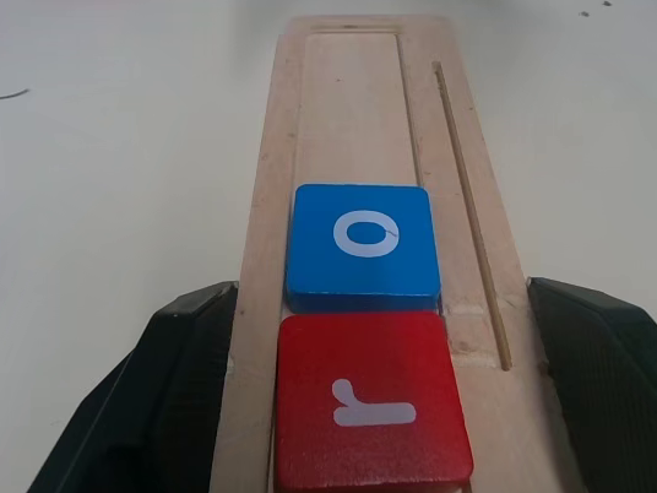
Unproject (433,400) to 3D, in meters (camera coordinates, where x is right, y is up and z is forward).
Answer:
(0.017, -0.026, 0.079)

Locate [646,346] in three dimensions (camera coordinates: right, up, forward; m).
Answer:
(0.045, -0.014, 0.066)

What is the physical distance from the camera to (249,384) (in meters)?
0.090

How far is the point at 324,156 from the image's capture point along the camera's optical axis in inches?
5.11

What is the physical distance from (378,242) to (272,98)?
0.068 m

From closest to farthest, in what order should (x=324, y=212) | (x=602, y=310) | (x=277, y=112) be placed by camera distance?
(x=602, y=310) < (x=324, y=212) < (x=277, y=112)

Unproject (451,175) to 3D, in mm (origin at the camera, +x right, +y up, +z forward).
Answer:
(32, 18, 123)

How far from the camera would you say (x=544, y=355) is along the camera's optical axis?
0.306 ft

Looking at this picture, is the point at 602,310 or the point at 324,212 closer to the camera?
the point at 602,310

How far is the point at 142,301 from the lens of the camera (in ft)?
0.404

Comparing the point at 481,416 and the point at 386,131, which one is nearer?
the point at 481,416

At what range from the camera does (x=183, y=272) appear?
0.420 feet

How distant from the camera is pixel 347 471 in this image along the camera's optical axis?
7.3 centimetres

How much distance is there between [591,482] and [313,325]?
0.053 m

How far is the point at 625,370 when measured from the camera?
67mm

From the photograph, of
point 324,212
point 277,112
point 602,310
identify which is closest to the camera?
point 602,310

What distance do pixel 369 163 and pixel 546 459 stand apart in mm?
79

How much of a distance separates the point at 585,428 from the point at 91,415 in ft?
0.249

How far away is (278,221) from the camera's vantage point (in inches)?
4.59

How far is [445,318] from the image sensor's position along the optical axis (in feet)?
0.330

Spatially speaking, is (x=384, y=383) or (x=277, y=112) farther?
(x=277, y=112)

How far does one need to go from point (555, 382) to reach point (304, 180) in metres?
0.073

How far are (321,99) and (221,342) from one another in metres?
0.085
